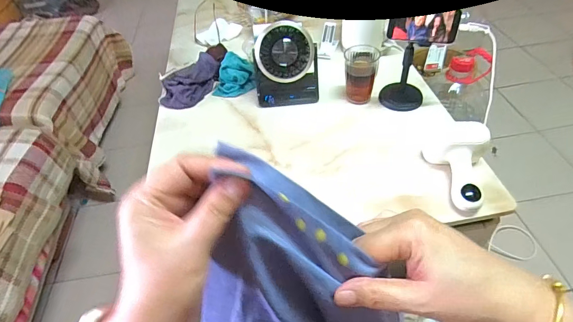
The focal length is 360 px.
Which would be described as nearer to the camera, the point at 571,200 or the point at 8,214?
the point at 8,214

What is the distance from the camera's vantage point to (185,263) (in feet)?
0.728

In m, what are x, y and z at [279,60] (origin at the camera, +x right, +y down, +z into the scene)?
(-0.018, -0.250, 0.882)

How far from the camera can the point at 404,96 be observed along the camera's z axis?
2.957 ft

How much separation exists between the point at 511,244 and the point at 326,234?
116.9cm

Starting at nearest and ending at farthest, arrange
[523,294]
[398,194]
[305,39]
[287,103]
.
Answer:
[523,294], [398,194], [305,39], [287,103]

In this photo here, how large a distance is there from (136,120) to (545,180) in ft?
5.843

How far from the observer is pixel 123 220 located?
0.765ft

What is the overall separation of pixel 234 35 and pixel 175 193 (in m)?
1.113

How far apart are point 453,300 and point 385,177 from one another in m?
0.553

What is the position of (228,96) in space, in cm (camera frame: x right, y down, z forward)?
(-16.6, -18.5, 101.4)

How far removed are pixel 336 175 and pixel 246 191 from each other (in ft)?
1.876

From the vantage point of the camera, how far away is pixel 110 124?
162.8cm

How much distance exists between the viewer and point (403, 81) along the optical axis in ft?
2.952

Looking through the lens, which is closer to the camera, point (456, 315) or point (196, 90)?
point (456, 315)

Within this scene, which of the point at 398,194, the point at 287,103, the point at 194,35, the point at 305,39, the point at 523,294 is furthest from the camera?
the point at 194,35

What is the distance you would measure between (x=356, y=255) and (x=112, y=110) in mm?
1659

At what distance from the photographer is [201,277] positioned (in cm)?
23.0

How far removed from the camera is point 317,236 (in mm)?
246

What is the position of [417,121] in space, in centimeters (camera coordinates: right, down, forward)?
(31.7, -9.5, 85.9)

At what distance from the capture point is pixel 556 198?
128.5 centimetres

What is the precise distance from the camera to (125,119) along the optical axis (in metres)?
1.732
